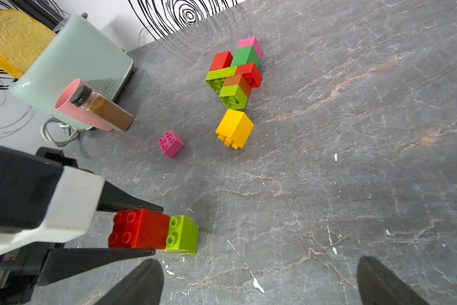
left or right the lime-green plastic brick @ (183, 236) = left
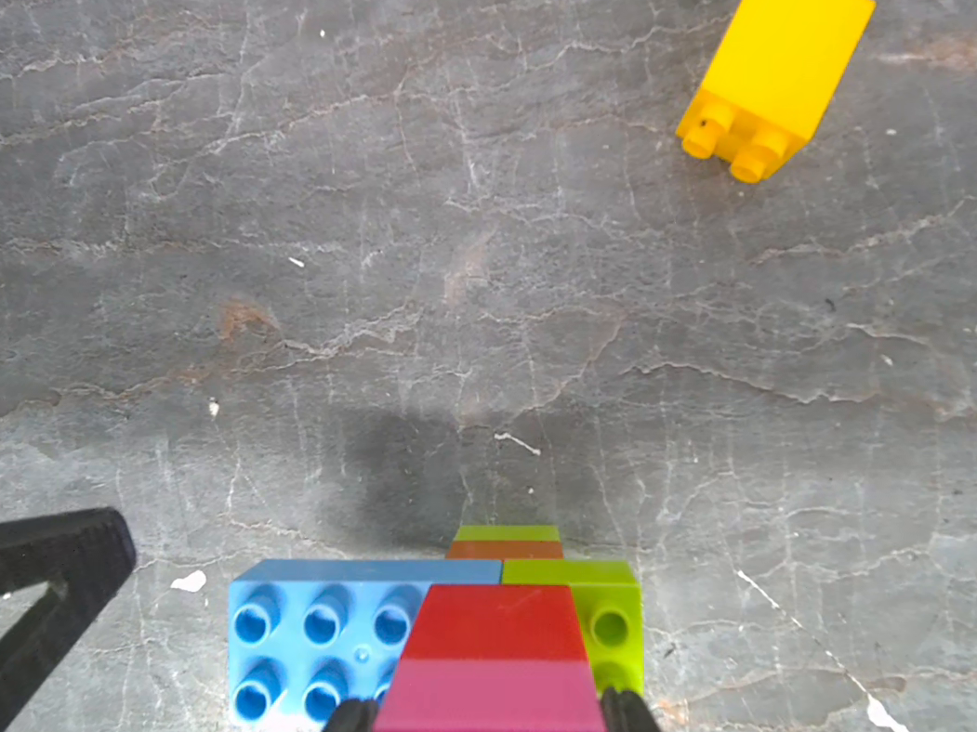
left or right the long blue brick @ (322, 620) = left
